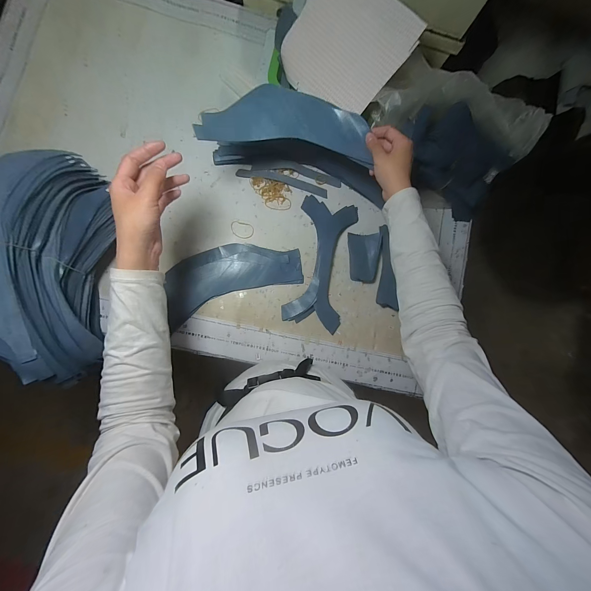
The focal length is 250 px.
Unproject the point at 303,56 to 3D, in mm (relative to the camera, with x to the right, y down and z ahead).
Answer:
(15, -446, 473)

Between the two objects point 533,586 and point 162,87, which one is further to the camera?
point 162,87

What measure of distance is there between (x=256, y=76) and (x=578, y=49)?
3.273 ft

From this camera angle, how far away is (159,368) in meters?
0.323

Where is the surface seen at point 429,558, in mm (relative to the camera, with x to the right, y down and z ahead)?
(71, 140, 134)

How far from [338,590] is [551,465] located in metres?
0.172

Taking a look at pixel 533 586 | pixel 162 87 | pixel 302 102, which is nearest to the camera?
pixel 533 586

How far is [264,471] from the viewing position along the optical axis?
7.44 inches

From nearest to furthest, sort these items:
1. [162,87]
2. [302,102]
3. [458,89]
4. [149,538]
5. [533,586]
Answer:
[533,586] < [149,538] < [302,102] < [458,89] < [162,87]

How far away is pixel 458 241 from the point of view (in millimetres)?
544

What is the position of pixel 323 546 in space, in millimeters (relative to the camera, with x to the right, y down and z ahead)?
(16, 141, 142)

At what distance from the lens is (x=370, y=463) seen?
0.185m

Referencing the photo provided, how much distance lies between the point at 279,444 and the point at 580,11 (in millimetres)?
1361

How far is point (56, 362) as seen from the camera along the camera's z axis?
33.7 cm

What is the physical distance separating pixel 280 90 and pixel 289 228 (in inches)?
8.64

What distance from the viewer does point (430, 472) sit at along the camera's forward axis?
0.181 meters

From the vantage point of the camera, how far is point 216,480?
0.186 meters

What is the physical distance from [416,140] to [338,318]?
376 millimetres

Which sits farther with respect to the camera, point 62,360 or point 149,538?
point 62,360

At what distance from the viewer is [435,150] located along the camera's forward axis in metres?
0.485

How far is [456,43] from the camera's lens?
1.741 feet

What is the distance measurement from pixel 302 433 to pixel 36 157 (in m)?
0.492

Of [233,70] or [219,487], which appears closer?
[219,487]
